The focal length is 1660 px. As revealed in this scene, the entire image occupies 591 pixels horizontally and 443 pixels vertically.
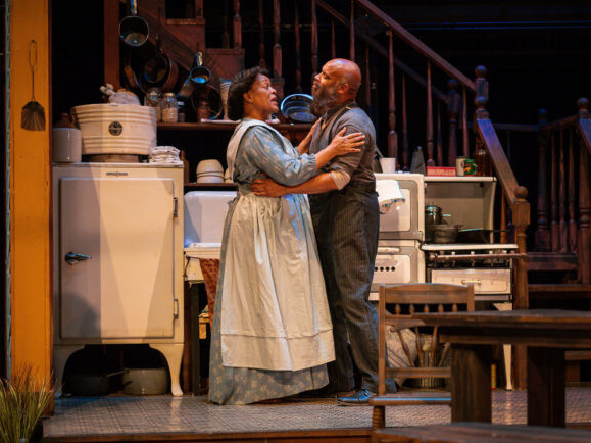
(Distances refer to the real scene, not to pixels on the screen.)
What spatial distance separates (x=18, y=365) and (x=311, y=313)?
1.55 m

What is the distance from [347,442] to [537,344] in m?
2.74

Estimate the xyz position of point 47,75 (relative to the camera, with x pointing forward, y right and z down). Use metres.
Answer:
(8.39, -1.25, -0.74)

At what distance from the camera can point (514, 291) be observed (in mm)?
10378

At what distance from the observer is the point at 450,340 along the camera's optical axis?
16.8 feet

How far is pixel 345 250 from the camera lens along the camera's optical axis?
349 inches

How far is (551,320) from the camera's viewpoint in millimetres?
4552

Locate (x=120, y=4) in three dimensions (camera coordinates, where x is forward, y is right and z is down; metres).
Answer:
(11.36, -1.20, -1.49)

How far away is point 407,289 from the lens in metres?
7.00

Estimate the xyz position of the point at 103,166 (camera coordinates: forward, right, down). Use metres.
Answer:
(9.87, -1.14, -0.32)

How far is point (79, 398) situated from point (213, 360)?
3.99 feet

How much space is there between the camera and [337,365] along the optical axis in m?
9.19

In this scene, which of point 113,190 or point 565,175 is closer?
point 113,190

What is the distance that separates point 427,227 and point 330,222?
6.80 feet

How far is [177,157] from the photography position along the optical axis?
399 inches

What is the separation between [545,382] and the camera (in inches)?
206

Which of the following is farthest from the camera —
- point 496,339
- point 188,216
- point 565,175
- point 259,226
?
point 565,175

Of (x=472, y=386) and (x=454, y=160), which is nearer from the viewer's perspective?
(x=472, y=386)

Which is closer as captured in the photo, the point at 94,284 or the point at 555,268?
the point at 94,284

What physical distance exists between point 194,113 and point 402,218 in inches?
82.4

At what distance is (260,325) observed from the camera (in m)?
8.68

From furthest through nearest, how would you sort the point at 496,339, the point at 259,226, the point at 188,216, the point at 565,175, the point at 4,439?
the point at 565,175
the point at 188,216
the point at 259,226
the point at 4,439
the point at 496,339

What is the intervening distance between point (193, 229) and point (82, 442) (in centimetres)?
362
